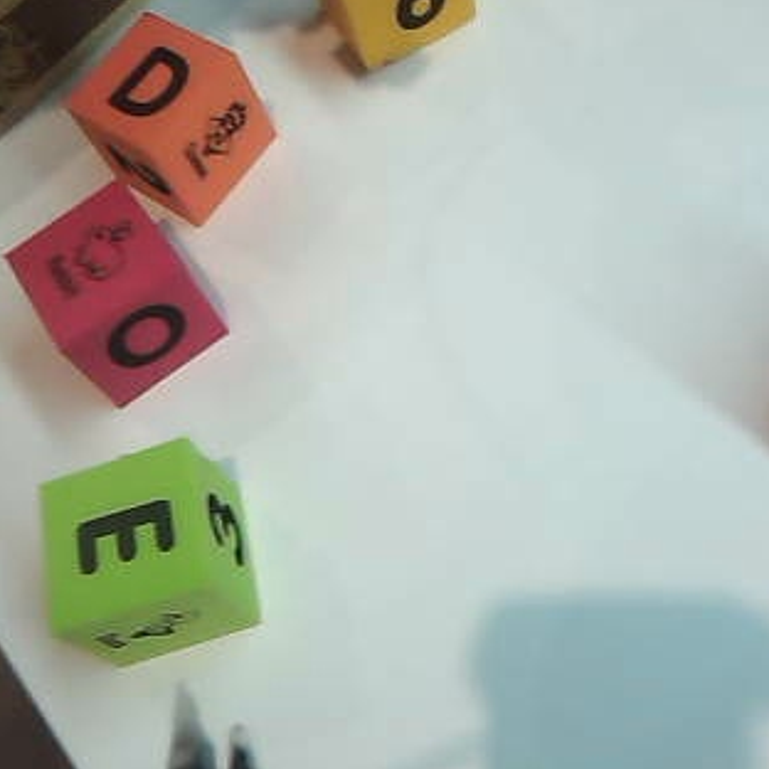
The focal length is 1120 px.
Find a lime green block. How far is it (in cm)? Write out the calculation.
Pixel: (146, 528)
Edges: (46, 584), (244, 524)
Size in the image = √((244 − 46)² + (584 − 524)²) = 207 px
Actual size ≈ 6.7 cm
Distance = focal length × actual size / size in the image = 1120 × 6.7 / 207 = 36.3 cm
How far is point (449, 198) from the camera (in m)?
0.42
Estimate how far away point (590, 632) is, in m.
0.34
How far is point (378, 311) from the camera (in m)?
0.41
